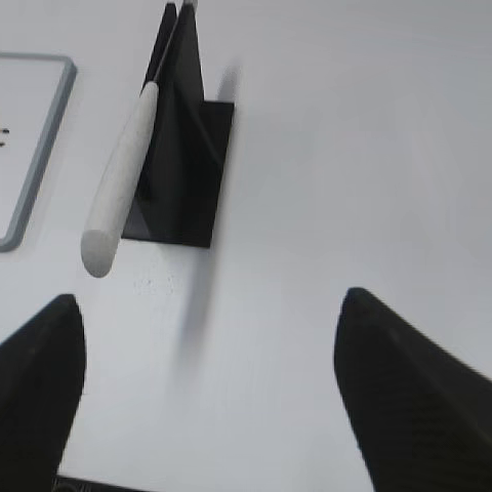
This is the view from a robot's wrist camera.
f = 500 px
the handle at pixel (109, 212), width
I need it in cm.
1.9 cm.
How far is the handle at pixel (109, 212) away from the black stand at pixel (175, 204) in cm?
13.3 cm.
Determine whether the black stand at pixel (175, 204) or the handle at pixel (109, 212) is closer to the camera.
The handle.
